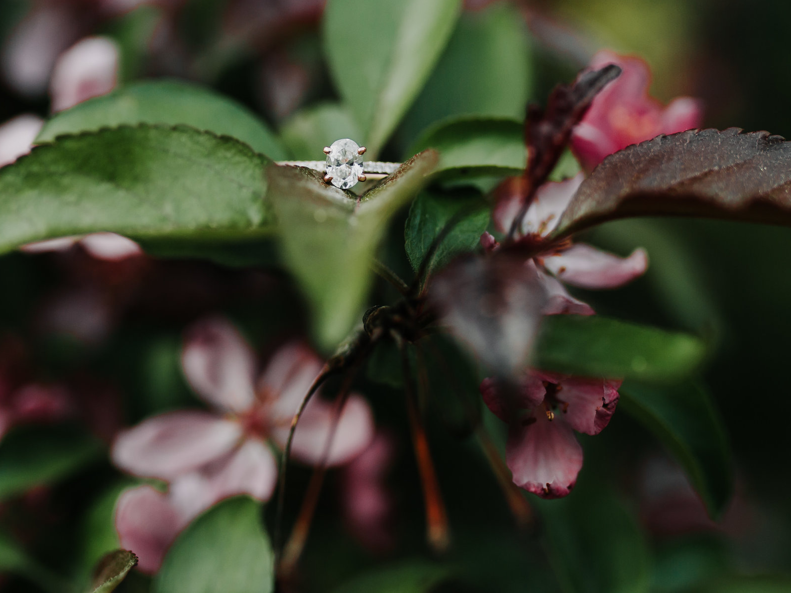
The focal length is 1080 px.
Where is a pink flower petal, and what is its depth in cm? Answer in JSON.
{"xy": [173, 444], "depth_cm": 18.1}
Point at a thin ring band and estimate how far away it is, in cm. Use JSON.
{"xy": [365, 167], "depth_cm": 14.7}
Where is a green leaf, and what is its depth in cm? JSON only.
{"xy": [116, 191], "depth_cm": 13.3}
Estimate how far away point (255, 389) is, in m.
0.195
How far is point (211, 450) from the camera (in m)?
0.181
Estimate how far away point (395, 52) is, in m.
0.172
